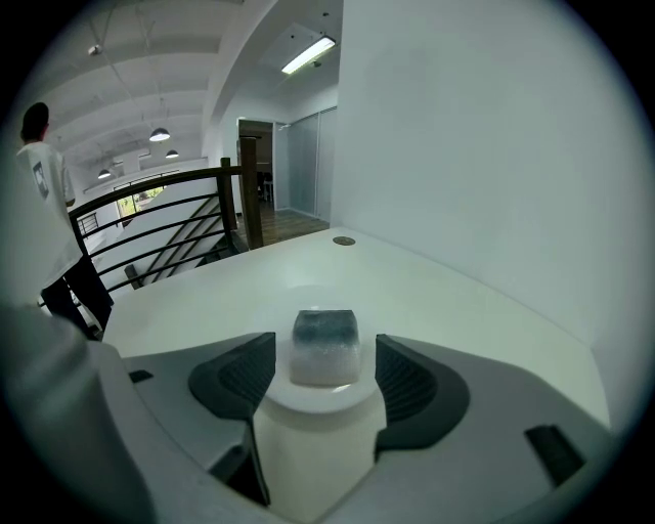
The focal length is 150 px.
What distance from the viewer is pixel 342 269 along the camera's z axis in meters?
0.295

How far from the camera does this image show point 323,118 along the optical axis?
2.692 metres

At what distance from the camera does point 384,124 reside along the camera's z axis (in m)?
0.307

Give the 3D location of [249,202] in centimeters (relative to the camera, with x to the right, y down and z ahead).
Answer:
(-78.3, -59.8, 143.7)

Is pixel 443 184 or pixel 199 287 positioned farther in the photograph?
pixel 443 184

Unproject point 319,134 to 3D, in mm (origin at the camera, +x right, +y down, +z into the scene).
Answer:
(-124, -2881, 2954)

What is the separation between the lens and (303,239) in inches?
16.34

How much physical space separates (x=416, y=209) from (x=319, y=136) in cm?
381.0

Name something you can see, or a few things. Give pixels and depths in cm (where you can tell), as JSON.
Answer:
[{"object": "small round grommet", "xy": [343, 241], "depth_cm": 41.9}, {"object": "black railing", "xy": [251, 194], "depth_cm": 141.6}, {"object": "small round white plate", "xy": [319, 408]}, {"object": "plain white wall", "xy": [480, 154]}]

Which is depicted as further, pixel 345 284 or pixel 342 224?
pixel 342 224

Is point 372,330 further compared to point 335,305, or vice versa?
point 335,305

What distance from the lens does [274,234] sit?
2.910m

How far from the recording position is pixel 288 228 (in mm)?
3261

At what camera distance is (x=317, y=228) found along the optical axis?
129.27 inches

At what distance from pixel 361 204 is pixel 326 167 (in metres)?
3.361

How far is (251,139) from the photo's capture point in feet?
3.807

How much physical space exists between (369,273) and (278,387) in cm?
23.2

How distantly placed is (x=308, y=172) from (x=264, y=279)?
13.653 feet
